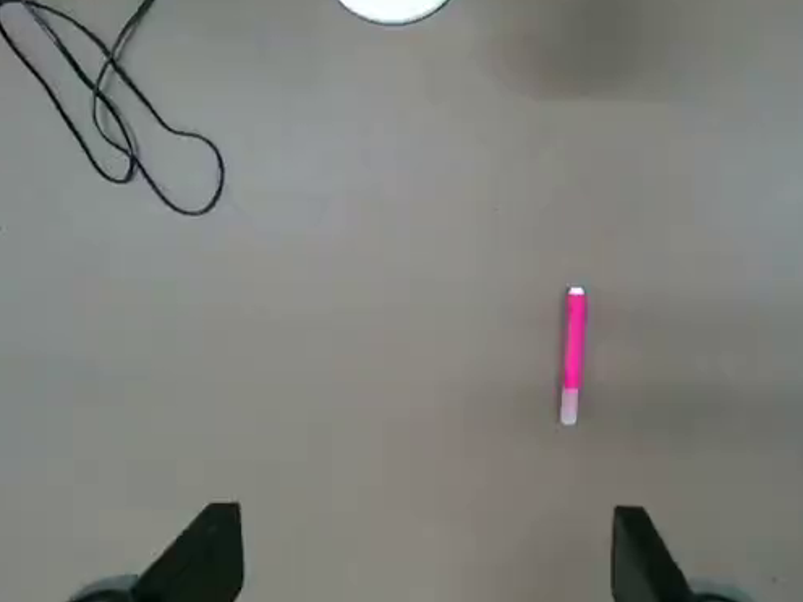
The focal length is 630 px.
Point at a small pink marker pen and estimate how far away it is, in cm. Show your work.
Location: (575, 298)
Edges: (569, 425), (577, 287)
Apparent size = sqrt((577 - 569)^2 + (425 - 287)^2) = 138 px
True size: about 13.3 cm
Distance from the camera = focal length * true size / apparent size = 630 * 13.3 / 138 = 60.7 cm
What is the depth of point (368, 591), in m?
0.648
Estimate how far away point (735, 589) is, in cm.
63.5
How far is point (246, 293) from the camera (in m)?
0.615
